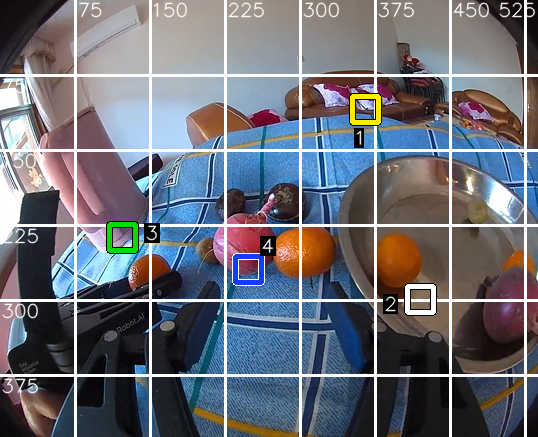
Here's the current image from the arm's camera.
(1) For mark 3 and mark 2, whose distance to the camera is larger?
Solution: Mark 3
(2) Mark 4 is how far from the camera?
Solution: 6.2 inches
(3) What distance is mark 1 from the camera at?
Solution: 72.1 inches
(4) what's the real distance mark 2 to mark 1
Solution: 94.9 inches
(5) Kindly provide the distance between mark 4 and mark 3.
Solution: 10.1 inches
